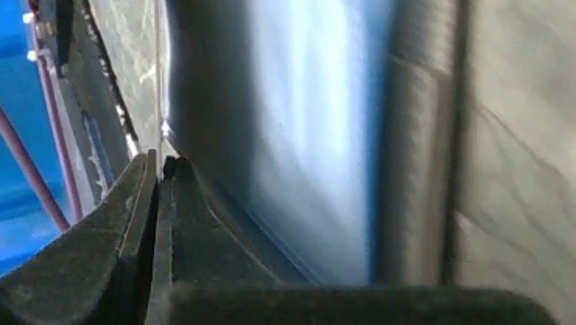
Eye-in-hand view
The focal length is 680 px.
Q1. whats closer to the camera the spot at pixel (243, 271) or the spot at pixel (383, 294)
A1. the spot at pixel (383, 294)

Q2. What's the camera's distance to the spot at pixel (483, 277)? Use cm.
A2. around 9.3 centimetres

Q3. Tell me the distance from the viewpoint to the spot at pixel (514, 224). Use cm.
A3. around 8.5 centimetres

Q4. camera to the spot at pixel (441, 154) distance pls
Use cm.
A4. around 9.2 centimetres

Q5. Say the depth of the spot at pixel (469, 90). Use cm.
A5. around 8.6 centimetres

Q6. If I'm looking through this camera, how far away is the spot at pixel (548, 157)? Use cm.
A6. around 7.8 centimetres

